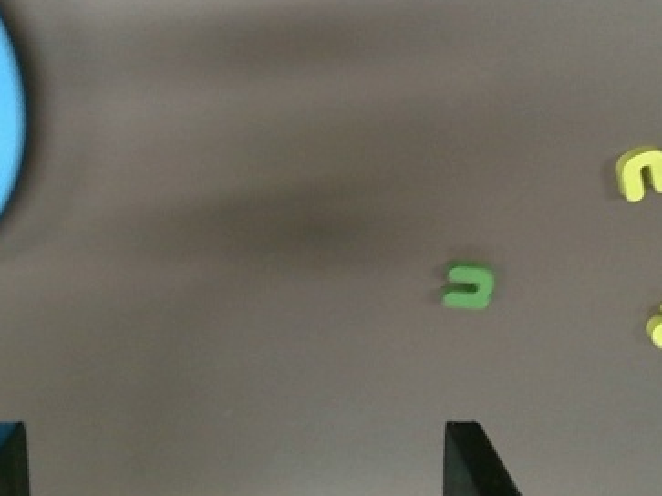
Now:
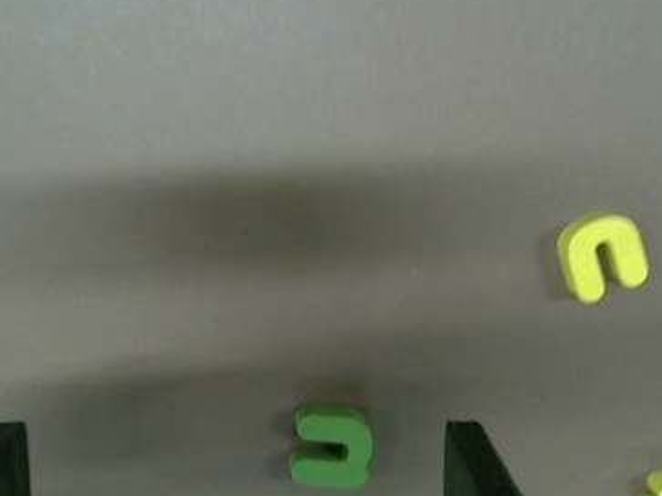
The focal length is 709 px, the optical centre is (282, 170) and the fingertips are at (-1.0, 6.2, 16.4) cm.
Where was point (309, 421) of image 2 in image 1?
[456, 270]
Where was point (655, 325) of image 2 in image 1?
out of view
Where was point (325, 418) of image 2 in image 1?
[466, 268]
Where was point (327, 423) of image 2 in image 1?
[467, 271]
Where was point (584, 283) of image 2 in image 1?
[631, 190]
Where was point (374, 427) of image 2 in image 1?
[495, 274]
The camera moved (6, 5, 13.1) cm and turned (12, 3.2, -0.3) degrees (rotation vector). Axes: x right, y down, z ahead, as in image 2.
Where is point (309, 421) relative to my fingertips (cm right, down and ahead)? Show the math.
Match in image 1: (456, 270)
Lens distortion: small
Corrected for the turn = (456, 270) rotated by (-12, -3.2, 0.3) degrees = (422, 427)
Shift in x = 422 - 309 = 113 px
Pixels from centre = 422 - 282 = 140 px
Depth = (focal length · move right - pixels from centre · move ahead) / shift = (709 · 6 - 140 · 13.1) / 113 = (4254 - 1834) / 113 = 2420 / 113 = 21.4 cm
Right of the camera = (x - centre x) · depth / focal length = (309 - 282) · 21.4 / 709 = 0.8 cm
Down from the camera = (y - centre y) · depth / focal length = (421 - 170) · 21.4 / 709 = 7.6 cm
Offset = (right, down, depth) - fingertips = (0.8, 7.6, 21.4) - (-1.0, 6.2, 16.4) = (1.8, 1.4, 5.0) cm
Is that point where the fingertips would close? no
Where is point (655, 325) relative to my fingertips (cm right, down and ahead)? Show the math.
Match in image 1: out of view, so can't triangulate
Depth by eye ≈ 22.6 cm
Right of the camera = (x - centre x) · depth / focal length = (655 - 282) · 22.6 / 709 = 11.9 cm
Down from the camera = (y - centre y) · depth / focal length = (325 - 170) · 22.6 / 709 = 4.9 cm
Offset = (right, down, depth) - fingertips = (11.9, 4.9, 22.6) - (-1.0, 6.2, 16.4) = (12.9, -1.3, 6.2) cm
Is that point where the fingertips would close? no
